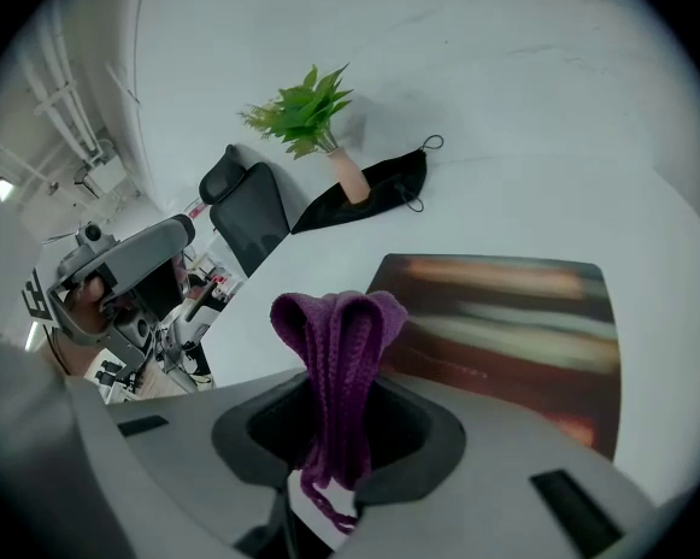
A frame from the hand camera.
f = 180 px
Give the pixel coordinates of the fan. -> not in frame
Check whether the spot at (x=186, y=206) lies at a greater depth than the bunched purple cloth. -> yep
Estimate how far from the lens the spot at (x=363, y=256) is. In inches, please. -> 10.7
